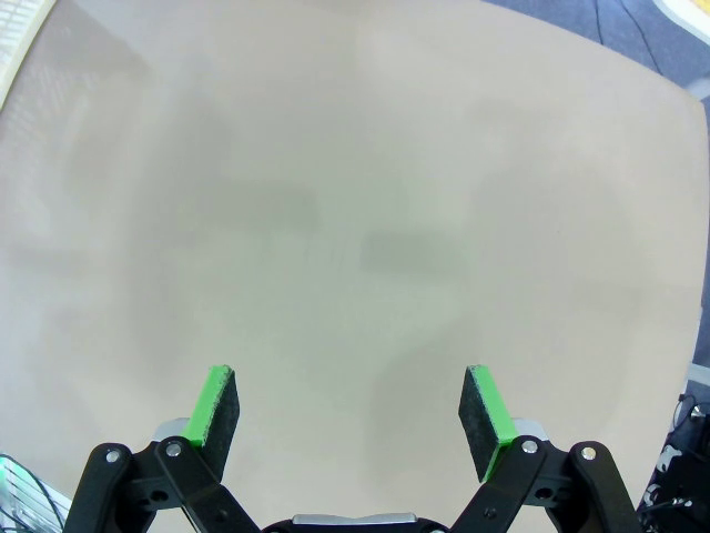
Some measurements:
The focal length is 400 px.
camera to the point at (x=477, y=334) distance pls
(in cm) 30.3 cm
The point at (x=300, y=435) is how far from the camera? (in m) 0.306 m
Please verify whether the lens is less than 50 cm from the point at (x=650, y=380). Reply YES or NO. YES
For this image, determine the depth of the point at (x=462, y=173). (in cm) 30.6 cm
